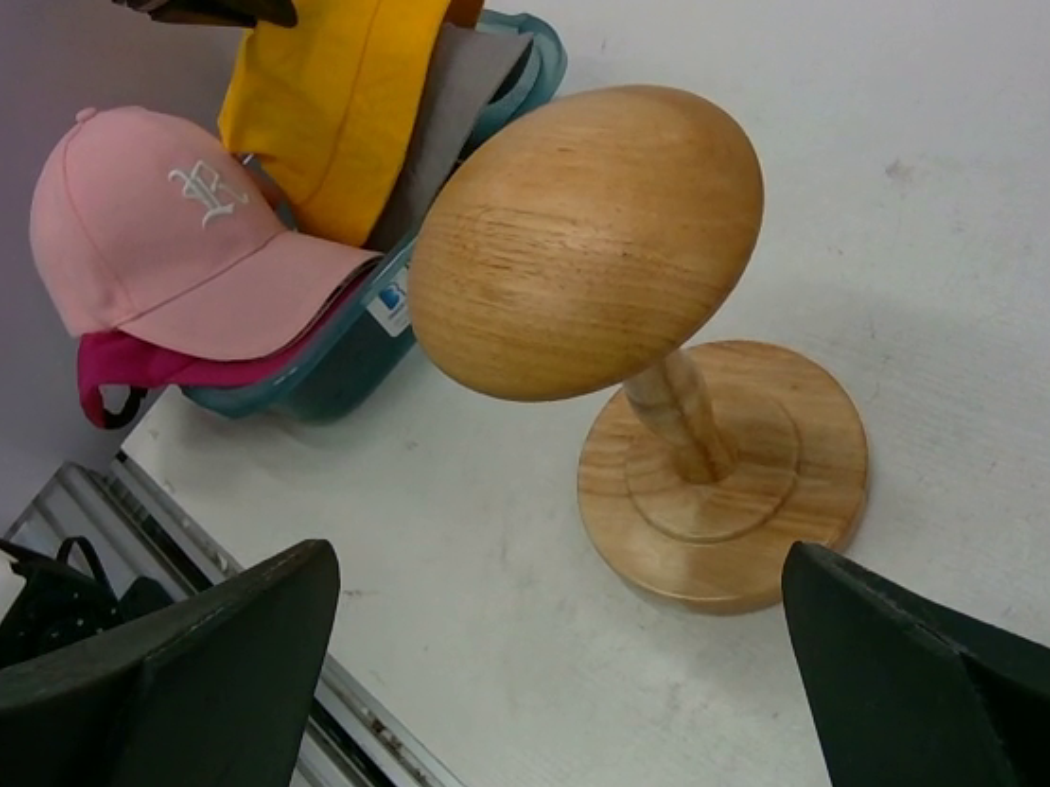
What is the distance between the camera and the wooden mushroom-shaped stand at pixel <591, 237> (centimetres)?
20.7 centimetres
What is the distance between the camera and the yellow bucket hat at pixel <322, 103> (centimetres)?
48.0 centimetres
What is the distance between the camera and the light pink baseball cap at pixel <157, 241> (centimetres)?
48.8 centimetres
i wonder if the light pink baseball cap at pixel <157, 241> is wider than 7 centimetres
yes
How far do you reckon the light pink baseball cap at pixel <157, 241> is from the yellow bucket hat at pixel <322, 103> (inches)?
5.6 inches
